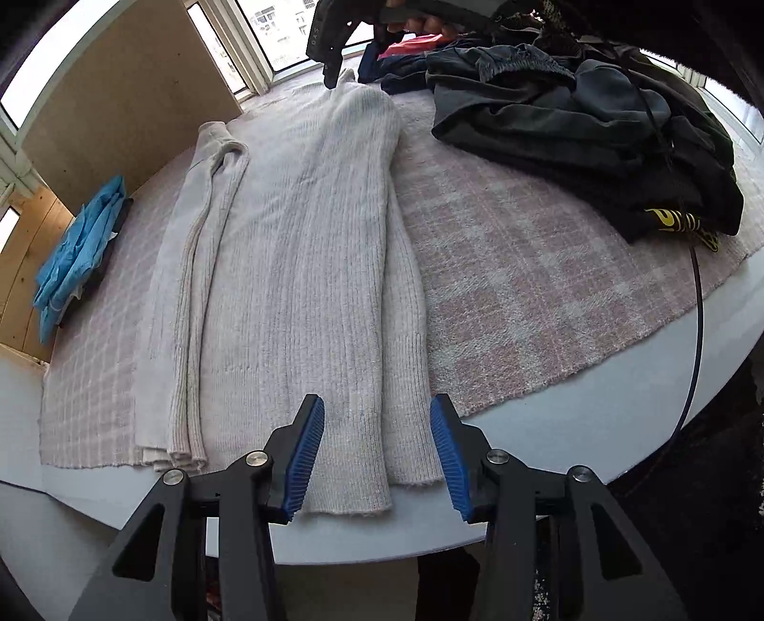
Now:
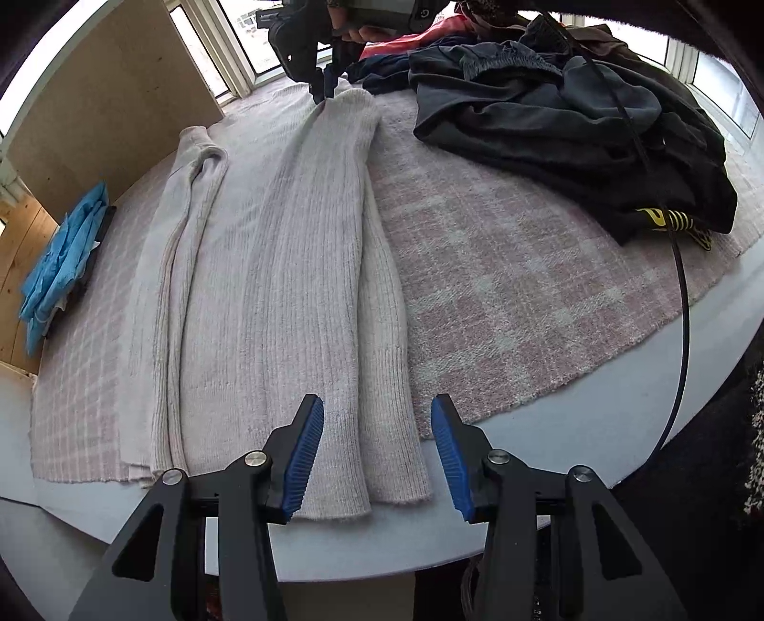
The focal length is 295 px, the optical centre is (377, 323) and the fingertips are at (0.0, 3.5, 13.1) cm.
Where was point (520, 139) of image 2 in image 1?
[533, 140]
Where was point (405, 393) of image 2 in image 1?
[423, 377]
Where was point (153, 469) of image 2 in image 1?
[169, 451]
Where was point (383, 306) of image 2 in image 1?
[404, 295]
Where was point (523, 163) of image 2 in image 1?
[536, 163]
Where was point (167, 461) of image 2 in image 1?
[184, 443]
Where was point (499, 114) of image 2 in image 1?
[514, 115]
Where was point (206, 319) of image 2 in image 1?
[228, 306]
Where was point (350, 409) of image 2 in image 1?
[374, 408]
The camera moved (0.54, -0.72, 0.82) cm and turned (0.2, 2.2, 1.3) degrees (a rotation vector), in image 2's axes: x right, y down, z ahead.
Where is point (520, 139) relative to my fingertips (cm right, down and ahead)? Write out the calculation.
In image 1: (533, 140)
Lens distortion: too large to triangulate
Depth by eye ≈ 19.3 cm
Right of the camera ≈ 12.1 cm
Down from the camera ≈ -15.7 cm
Offset = (right, down, depth) - fingertips = (12.1, -15.7, 19.3) - (0.0, 3.5, 13.1) = (12.1, -19.2, 6.2) cm
Is that point where the fingertips would close? no
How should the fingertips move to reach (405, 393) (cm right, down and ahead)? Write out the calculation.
In image 1: (423, 377)
Lens distortion: small
Corrected for the turn = (423, 377) rotated by (-0.2, -2.2, -1.3) degrees = (413, 377)
Disparity in y = 377 - 393 = -16 px
Pixels from centre = 377 - 323 = 54 px
Depth = (focal length · move down - pixels from centre · move ahead) / disparity = (295 · (-0.72) - 54 · 0.82) / (-16) = (-212.4 - 44.28) / (-16) = -256.68 / (-16) = 16.0 cm
Right of the camera = (x - centre x) · depth / focal length = (405 - 377) · 16.0 / 295 = 1.5 cm
Down from the camera = (y - centre y) · depth / focal length = (393 - 323) · 16.0 / 295 = 3.8 cm
Offset = (right, down, depth) - fingertips = (1.5, 3.8, 16.0) - (0.0, 3.5, 13.1) = (1.5, 0.3, 2.9) cm
Is that point where the fingertips would close? no
